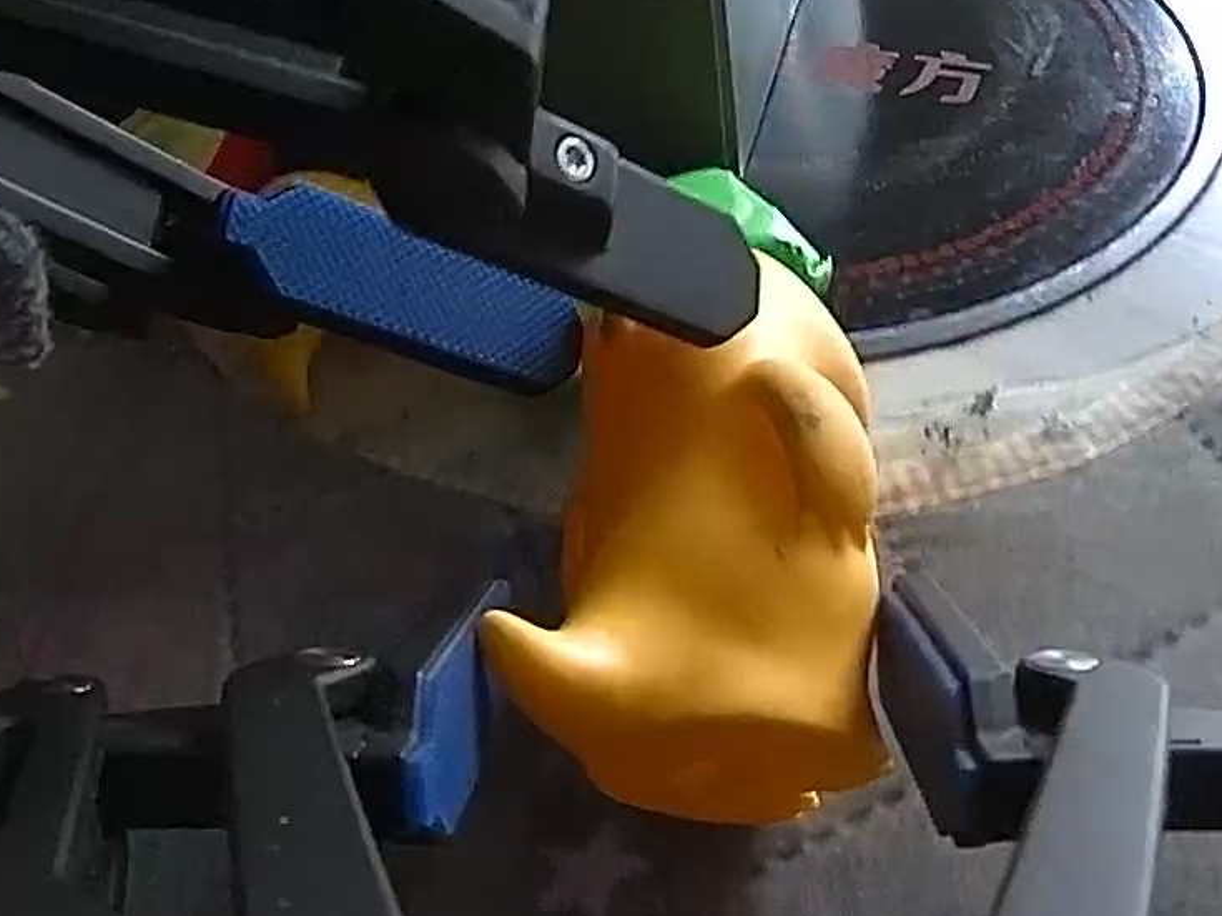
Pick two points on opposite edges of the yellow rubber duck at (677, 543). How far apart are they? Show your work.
True span: about 5.5 cm
Endpoints: (669, 338), (689, 818)
Span in pixels = sqrt((689 - 669)^2 + (818 - 338)^2) = 480 px
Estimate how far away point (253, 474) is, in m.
0.230
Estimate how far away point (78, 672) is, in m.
0.197
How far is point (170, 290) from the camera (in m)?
0.165
